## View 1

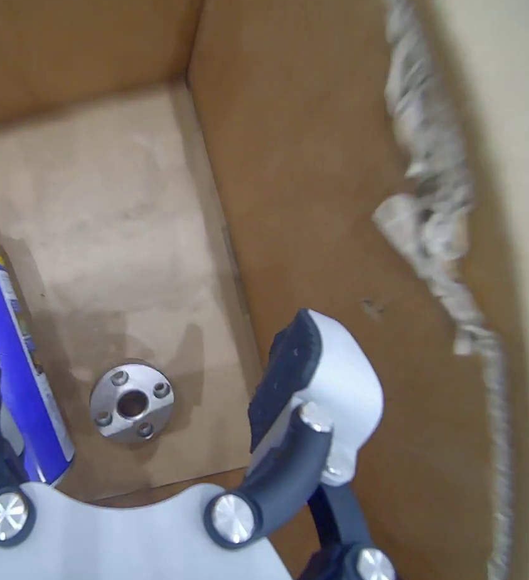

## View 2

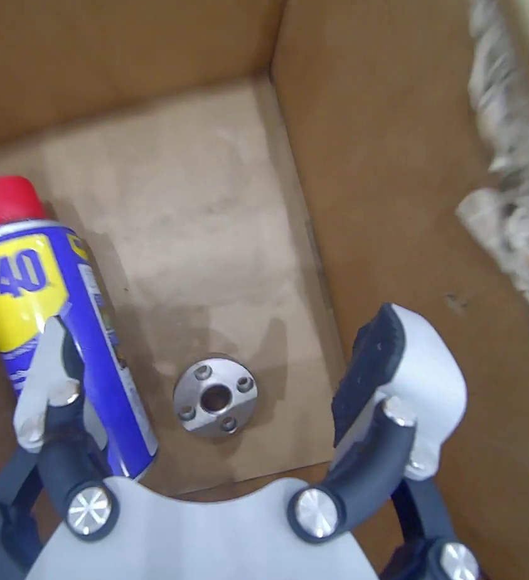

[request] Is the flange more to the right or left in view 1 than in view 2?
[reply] Left.
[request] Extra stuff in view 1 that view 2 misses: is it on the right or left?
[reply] Right.
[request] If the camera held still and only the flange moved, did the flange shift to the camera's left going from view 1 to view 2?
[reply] No.
